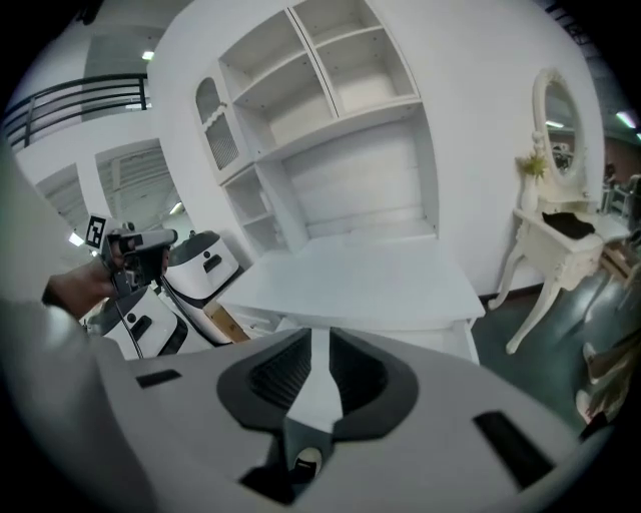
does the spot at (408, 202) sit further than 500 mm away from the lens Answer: Yes
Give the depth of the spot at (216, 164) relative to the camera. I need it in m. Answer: 0.631 m
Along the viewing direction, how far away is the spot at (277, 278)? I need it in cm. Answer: 66.3 cm
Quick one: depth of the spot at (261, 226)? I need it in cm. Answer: 95.1 cm
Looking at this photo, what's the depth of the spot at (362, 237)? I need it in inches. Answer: 28.1 in
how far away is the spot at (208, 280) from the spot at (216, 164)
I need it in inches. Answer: 30.2 in
